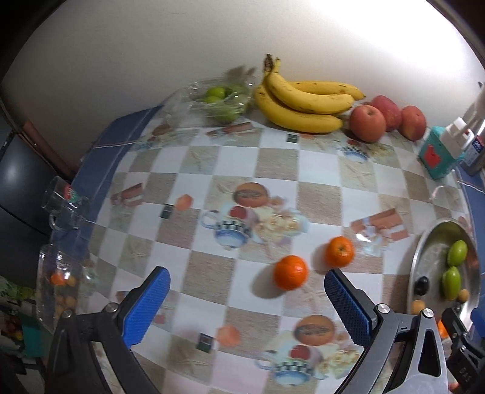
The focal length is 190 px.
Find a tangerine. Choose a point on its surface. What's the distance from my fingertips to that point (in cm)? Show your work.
Where the fingertips would meet: pixel (245, 261), depth: about 13.1 cm
Tangerine: pixel (290, 274), depth: about 18.0 cm
Ahead = object depth - fingertip depth = 18.0 - 13.1 = 4.9 cm
Right of the fingertips: about 4.6 cm
Down from the fingertips: about 2.8 cm
Distance = sqrt(ahead^2 + right^2 + down^2) = sqrt(4.9^2 + 4.6^2 + 2.8^2) = 7.3 cm
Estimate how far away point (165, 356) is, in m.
0.18
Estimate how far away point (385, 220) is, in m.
0.22
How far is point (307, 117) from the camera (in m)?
0.28
